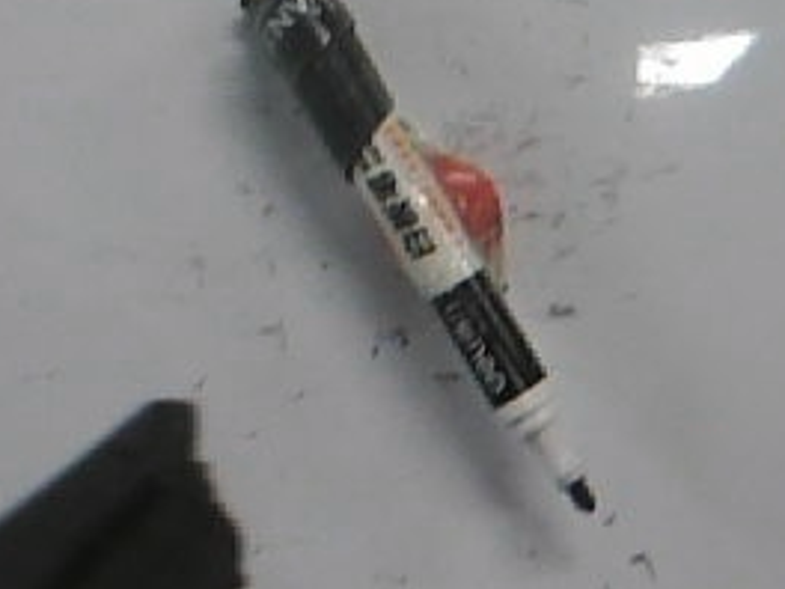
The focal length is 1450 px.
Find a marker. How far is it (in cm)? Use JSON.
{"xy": [298, 19], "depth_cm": 31.8}
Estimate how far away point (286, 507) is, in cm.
34.6
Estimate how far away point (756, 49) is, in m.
0.344
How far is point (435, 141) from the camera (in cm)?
34.2
